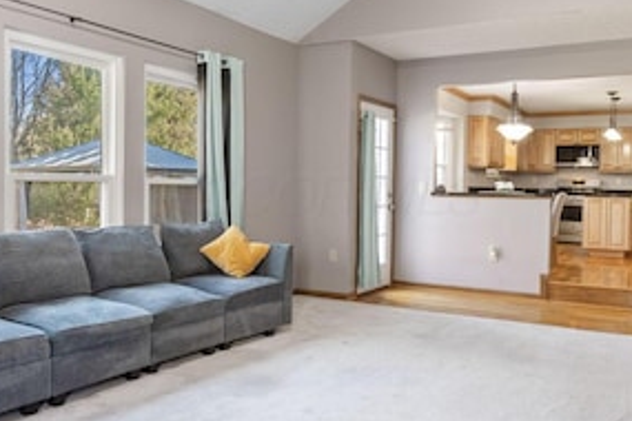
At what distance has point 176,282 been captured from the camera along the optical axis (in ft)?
14.8

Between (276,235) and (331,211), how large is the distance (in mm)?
626

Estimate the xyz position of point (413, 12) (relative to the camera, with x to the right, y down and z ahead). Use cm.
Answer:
(94, -190, 570)

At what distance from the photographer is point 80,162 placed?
4.52 m

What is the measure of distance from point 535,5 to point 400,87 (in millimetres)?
2234

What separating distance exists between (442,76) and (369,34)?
1277 millimetres

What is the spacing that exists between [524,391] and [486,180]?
22.8ft

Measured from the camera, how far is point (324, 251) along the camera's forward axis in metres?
6.36

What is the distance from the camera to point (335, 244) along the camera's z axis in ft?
20.7

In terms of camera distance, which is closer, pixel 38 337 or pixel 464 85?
pixel 38 337

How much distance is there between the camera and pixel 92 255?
4.07m

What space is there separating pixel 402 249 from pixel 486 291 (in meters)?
1.08

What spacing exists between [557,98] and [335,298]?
513 cm

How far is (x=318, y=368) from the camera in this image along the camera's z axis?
385cm

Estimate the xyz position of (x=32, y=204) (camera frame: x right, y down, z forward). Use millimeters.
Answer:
(-1913, -44, 4199)

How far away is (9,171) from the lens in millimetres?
4016

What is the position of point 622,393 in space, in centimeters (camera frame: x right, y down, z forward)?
(175, 104, 341)

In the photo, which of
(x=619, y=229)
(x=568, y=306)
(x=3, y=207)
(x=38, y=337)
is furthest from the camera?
(x=619, y=229)

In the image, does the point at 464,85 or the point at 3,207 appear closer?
the point at 3,207

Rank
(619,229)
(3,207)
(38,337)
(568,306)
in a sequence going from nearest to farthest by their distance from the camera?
(38,337) → (3,207) → (568,306) → (619,229)

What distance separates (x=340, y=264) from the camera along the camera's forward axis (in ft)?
20.6

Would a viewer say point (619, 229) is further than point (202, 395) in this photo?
Yes

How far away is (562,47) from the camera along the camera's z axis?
6.11 metres
